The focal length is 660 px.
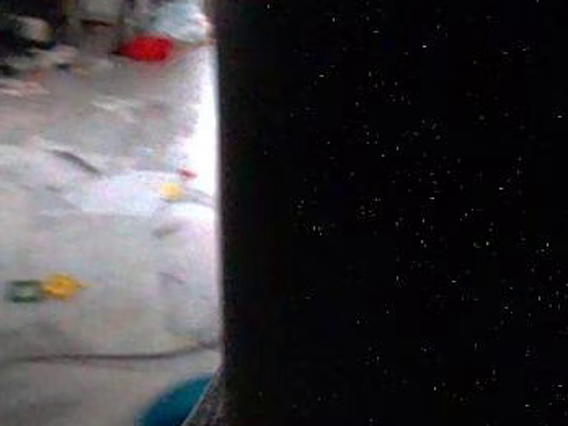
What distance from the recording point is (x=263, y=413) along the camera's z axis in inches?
2.01

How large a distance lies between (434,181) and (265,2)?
0.017 meters

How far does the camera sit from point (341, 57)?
0.045 metres

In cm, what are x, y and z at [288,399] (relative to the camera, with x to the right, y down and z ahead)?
(0.0, 1.5, 5.2)

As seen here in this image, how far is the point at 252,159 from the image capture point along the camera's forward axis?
47mm

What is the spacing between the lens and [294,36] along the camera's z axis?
0.045m

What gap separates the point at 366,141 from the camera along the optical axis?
47 millimetres

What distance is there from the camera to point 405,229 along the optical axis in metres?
0.048

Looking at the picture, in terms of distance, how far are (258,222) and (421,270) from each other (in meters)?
0.013

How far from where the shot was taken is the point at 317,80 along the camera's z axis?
0.046m

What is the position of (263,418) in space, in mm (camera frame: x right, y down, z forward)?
(-2, 16, 51)

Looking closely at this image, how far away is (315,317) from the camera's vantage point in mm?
50

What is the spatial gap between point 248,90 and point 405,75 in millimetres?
11

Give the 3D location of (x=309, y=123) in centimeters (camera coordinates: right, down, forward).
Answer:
(0.2, -0.6, 4.6)

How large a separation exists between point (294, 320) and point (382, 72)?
0.063 feet

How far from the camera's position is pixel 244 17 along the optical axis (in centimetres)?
4.5
